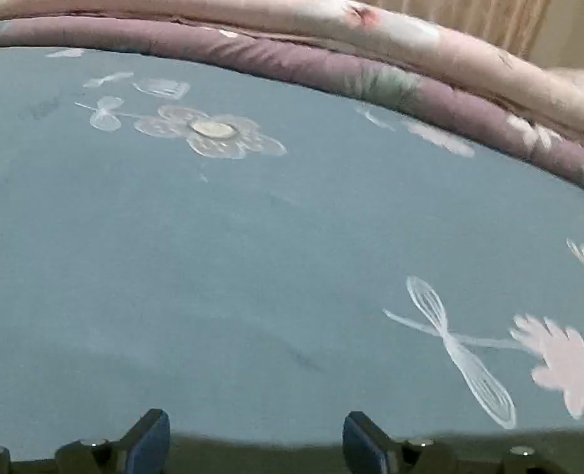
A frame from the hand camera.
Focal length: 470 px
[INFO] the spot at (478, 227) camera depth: 20 in.
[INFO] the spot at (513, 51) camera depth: 89 in.
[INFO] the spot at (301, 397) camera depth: 9 in.
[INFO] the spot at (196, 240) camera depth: 13 in.
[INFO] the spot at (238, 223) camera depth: 15 in.
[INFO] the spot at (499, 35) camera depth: 88 in.
